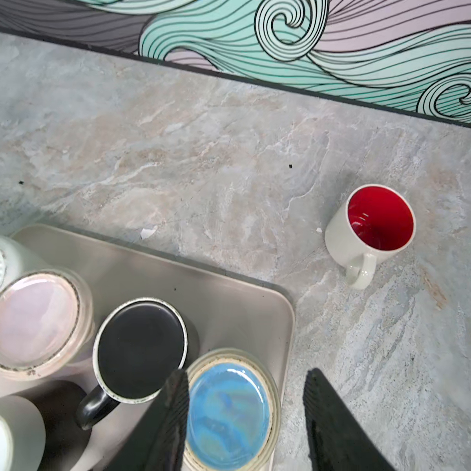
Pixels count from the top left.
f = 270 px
Shifting my gaze from the black mug at pixel [143, 346] to the blue mug at pixel [229, 412] in this shot, do my eyes move left or right?
right
Using pixel coordinates with the origin at the top-left corner, does the blue mug at pixel [229, 412] have a larger x value than the black mug at pixel [143, 346]?
yes
